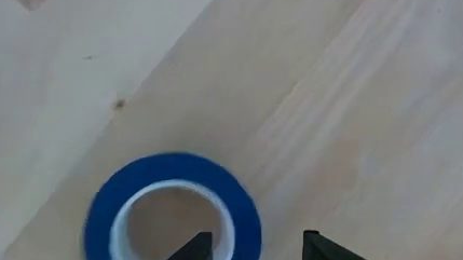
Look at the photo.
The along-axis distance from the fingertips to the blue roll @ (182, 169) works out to 0.5 inches.
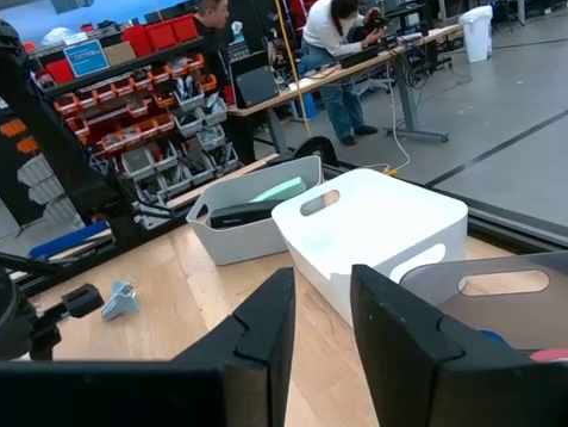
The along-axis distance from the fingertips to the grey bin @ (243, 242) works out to 15.1 inches.
